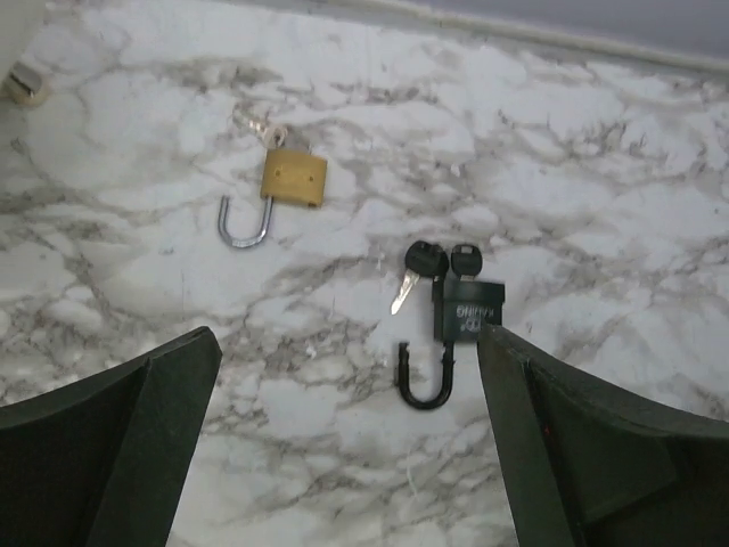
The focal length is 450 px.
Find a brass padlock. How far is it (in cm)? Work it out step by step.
Pixel: (294, 173)
Endpoints: (263, 170), (323, 182)
Size in pixels = sqrt((323 - 263)^2 + (182 - 170)^2) = 61 px
True size ≈ 4.7 cm
Distance = focal length * true size / size in pixels = 450 * 4.7 / 61 = 34.7 cm
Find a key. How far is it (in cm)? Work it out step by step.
Pixel: (467, 259)
Endpoints: (466, 244), (466, 280)
Size in pixels = 280 - 244 = 36 px
True size ≈ 3.0 cm
Distance = focal length * true size / size in pixels = 450 * 3.0 / 36 = 37.5 cm
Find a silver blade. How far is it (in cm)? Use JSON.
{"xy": [411, 278], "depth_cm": 36.3}
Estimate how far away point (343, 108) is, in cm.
38.8
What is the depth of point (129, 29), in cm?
36.0
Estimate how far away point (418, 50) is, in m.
0.423
